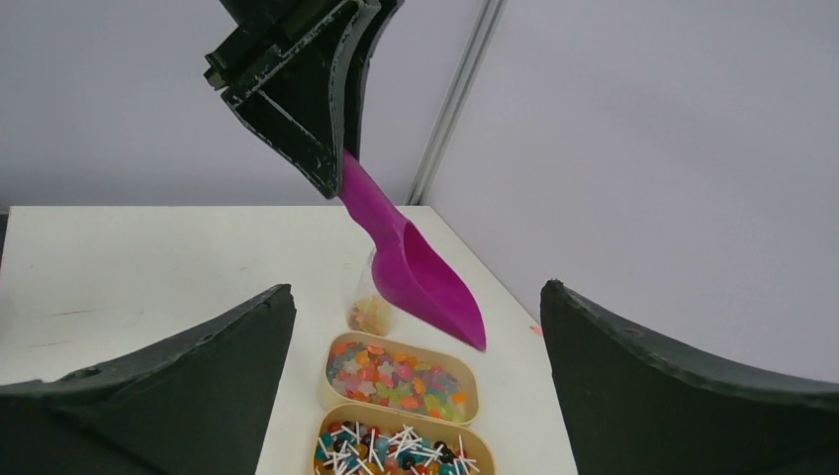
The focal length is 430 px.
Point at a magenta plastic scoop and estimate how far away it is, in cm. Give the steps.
Pixel: (418, 282)
Opposite edges: (339, 193), (472, 346)
Size in the image = sqrt((472 - 339)^2 + (346 - 193)^2) = 203 px
Actual size: about 14.2 cm
Distance = focal length * actual size / size in the image = 430 * 14.2 / 203 = 30.1 cm
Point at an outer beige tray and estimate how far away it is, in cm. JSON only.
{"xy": [452, 365], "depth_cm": 55.7}
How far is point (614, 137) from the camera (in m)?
0.632
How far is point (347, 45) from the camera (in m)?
0.212
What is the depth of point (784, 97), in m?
0.473
